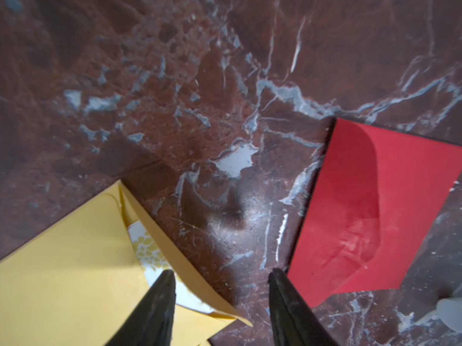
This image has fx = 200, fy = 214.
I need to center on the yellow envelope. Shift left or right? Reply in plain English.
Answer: Left, that's it.
